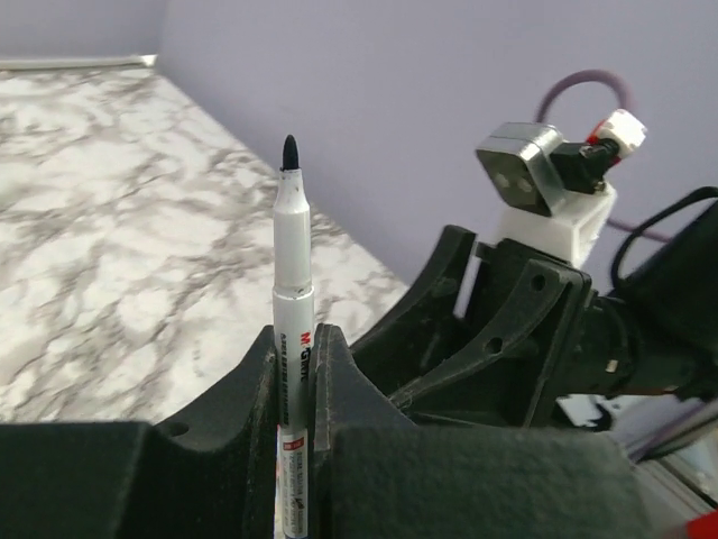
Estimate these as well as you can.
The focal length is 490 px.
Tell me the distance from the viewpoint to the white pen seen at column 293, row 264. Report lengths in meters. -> about 0.107 m
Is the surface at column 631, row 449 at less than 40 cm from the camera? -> no
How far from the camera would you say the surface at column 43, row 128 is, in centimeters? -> about 55.7 cm
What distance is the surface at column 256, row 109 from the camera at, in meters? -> about 0.822 m
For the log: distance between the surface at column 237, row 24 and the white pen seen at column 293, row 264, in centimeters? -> about 80.2 cm
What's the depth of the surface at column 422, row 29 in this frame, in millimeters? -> about 685 mm
